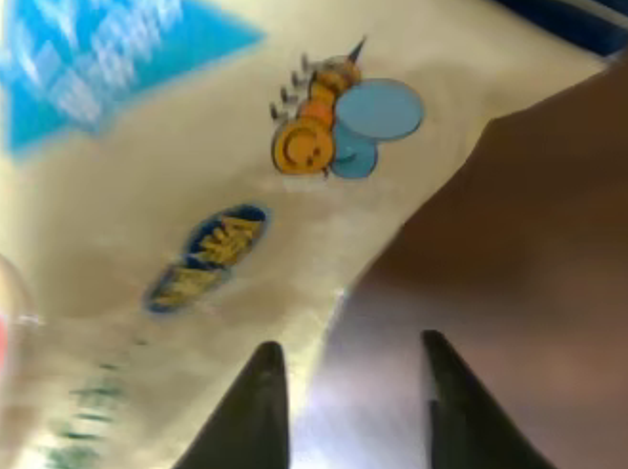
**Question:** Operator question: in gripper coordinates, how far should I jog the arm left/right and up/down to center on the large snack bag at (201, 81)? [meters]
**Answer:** left 0.024 meters, up 0.039 meters

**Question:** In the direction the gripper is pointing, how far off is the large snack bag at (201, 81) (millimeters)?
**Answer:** approximately 35 millimeters

